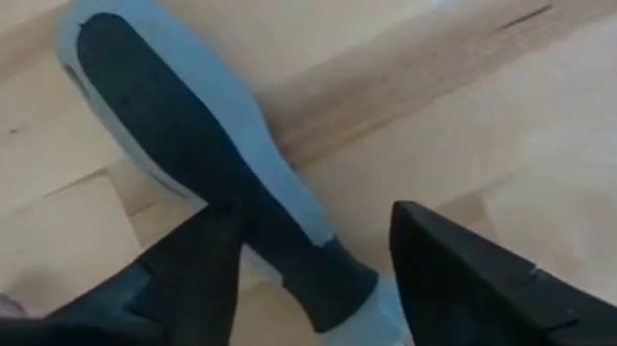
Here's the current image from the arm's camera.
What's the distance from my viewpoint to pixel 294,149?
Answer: Depth: 11.7 cm.
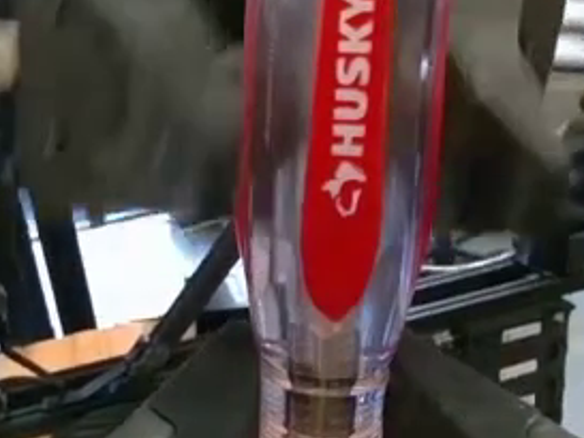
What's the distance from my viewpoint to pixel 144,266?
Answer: Depth: 287.7 cm.
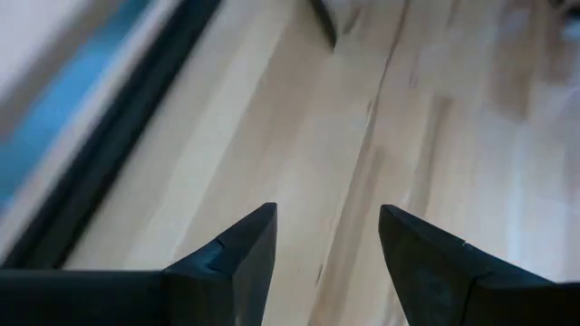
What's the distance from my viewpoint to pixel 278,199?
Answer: Depth: 18.9 cm.
